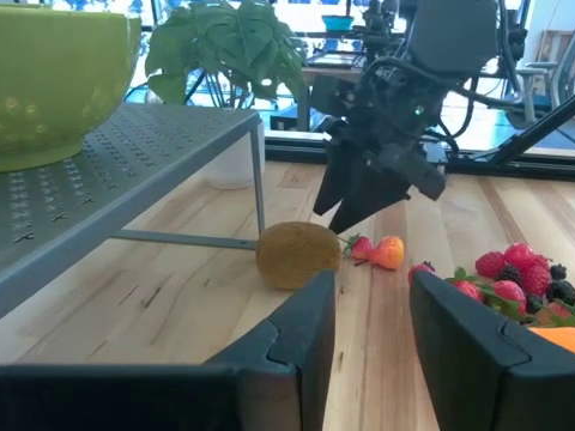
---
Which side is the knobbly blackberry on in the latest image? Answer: right
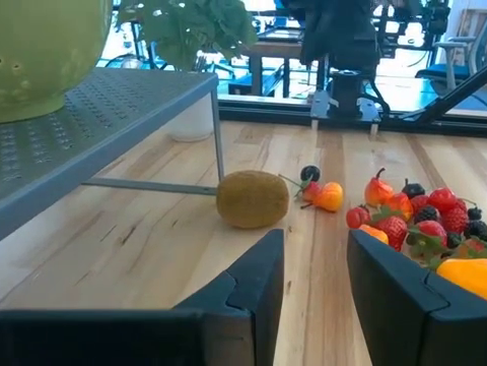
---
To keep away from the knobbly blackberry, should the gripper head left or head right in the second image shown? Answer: left
